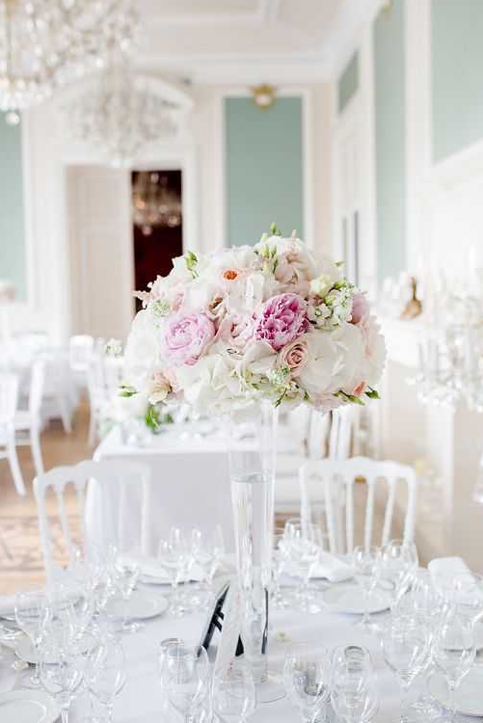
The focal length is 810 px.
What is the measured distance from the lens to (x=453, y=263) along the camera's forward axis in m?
4.51

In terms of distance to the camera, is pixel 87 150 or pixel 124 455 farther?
pixel 87 150

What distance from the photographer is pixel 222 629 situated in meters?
1.75

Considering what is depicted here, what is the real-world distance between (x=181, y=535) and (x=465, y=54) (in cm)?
313

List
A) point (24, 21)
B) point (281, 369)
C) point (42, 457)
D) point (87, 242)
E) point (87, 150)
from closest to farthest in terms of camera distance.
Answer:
point (281, 369), point (24, 21), point (42, 457), point (87, 150), point (87, 242)

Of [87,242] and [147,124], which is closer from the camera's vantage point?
[147,124]

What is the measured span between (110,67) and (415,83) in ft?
13.6

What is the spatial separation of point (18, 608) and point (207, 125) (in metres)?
8.23

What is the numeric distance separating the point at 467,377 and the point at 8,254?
25.0ft

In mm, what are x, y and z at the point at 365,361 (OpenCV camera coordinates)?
(240, 1, 1571)

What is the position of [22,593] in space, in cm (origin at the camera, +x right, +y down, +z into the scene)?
(-51, 54, 191)

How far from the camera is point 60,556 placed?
15.1 ft

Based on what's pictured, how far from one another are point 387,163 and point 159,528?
3.65 metres

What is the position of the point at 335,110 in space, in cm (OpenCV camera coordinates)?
(107, -284, 916)

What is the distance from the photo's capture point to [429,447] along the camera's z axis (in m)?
4.89

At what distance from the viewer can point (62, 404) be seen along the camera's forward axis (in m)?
8.45

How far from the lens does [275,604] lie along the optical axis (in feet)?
6.97

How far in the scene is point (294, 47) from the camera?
8.99 metres

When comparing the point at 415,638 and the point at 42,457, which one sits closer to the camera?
the point at 415,638

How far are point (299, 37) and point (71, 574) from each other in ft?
26.2

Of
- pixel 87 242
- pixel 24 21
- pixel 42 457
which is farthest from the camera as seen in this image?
pixel 87 242

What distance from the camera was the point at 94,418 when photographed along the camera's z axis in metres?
7.79

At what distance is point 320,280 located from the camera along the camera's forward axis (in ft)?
4.94
